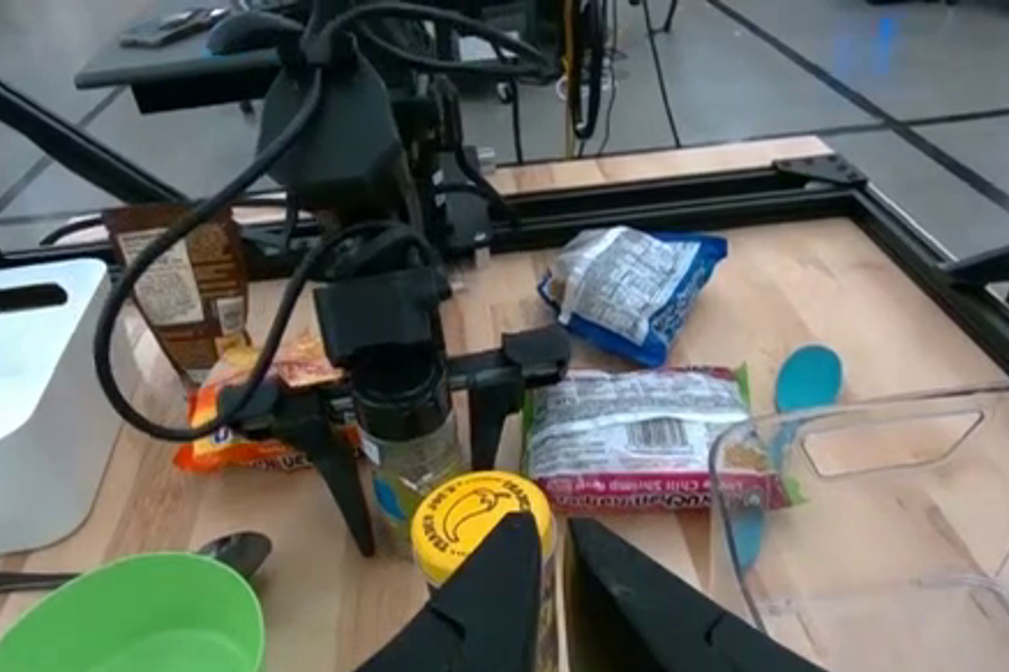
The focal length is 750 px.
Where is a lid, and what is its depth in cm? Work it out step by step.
Position in the image: (453, 520)
Edge pixels: (411, 540), (547, 505)
Size in pixels = √((547 − 411)² + (540 − 505)²) = 140 px
Actual size ≈ 4.8 cm
Depth = focal length × actual size / size in pixels = 750 × 4.8 / 140 = 25.7 cm
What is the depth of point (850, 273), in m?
0.561
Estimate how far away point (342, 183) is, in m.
0.292
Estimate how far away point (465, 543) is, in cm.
25.1
